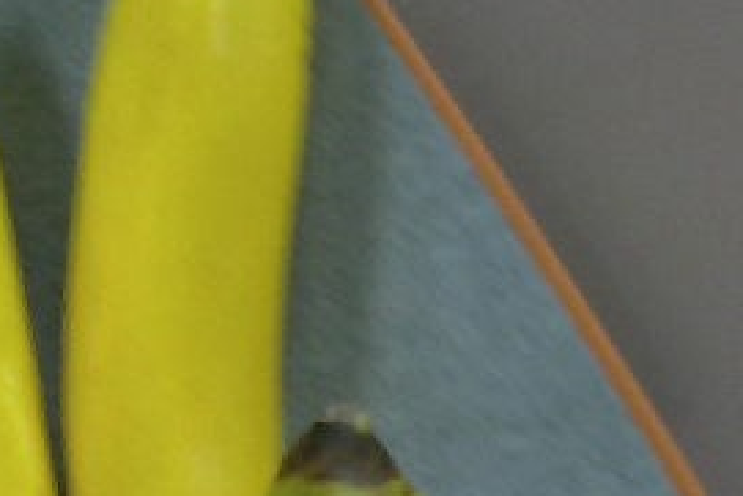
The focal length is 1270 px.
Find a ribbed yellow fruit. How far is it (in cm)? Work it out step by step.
Pixel: (187, 184)
Edge pixels: (65, 339), (281, 354)
Apparent size = sqrt((281 - 65)^2 + (354 - 339)^2) = 217 px
Real size ≈ 4.1 cm
Depth = focal length * real size / apparent size = 1270 * 4.1 / 217 = 24.0 cm
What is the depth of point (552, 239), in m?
0.31
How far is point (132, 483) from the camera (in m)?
0.23
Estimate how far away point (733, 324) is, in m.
0.31
